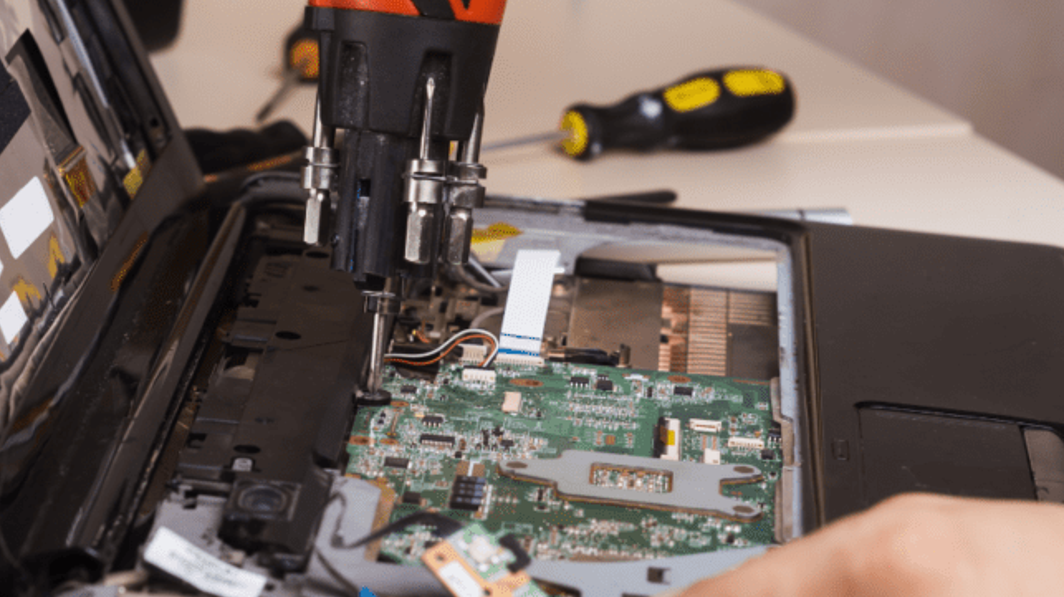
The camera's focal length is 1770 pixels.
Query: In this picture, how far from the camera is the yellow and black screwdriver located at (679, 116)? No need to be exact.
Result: 63 cm
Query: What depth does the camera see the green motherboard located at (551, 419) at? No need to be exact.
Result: 43 cm
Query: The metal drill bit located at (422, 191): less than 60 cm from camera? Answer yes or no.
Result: Yes
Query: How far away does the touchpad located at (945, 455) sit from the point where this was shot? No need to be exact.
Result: 42 cm
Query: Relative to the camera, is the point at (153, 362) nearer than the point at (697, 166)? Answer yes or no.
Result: Yes
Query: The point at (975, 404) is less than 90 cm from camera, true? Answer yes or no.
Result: Yes
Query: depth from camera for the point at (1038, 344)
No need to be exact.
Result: 46 cm
